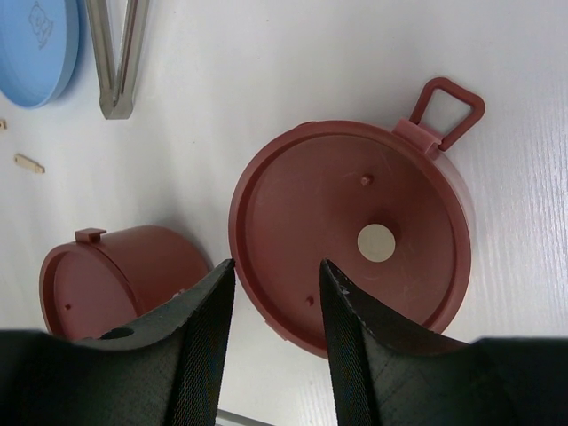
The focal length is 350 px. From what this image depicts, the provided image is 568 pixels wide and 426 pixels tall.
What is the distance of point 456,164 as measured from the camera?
0.223 metres

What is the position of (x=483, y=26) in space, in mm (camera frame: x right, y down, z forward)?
(117, -111, 201)

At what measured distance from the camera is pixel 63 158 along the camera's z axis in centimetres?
44.4

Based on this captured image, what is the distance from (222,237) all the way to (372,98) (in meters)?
0.184

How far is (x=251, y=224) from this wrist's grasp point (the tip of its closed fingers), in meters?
0.090

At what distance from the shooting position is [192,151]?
0.332 metres

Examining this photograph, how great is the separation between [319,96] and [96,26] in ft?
0.804

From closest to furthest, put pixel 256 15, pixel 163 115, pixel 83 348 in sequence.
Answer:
pixel 83 348, pixel 256 15, pixel 163 115

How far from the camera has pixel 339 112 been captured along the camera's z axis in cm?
25.4

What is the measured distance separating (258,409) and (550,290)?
11.22 inches

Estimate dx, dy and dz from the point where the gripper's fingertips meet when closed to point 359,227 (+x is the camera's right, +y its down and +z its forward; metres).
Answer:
(0.047, -0.014, 0.049)

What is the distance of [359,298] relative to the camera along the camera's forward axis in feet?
0.327

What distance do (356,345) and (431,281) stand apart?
0.123 m

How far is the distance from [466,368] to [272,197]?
0.625ft

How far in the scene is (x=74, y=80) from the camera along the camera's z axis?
401 millimetres

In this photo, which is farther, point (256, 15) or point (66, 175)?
point (66, 175)

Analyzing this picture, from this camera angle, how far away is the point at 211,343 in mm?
95

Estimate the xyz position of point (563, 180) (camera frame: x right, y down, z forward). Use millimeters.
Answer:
(160, -20, 197)

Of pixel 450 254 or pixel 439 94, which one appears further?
pixel 439 94

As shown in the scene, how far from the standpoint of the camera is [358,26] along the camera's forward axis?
236mm

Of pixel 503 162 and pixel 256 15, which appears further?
pixel 256 15

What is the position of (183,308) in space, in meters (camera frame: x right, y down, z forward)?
(-0.026, 0.024, 0.091)

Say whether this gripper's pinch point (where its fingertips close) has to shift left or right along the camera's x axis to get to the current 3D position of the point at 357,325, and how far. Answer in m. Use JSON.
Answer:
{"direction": "right", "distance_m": 0.021}

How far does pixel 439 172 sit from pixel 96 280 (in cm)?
27.3

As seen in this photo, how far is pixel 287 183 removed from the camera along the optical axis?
0.713 ft

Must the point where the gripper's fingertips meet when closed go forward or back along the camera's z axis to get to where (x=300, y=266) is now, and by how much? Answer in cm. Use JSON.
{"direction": "forward", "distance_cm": 7.6}

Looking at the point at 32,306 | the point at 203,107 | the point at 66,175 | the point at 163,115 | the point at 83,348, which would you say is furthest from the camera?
the point at 32,306
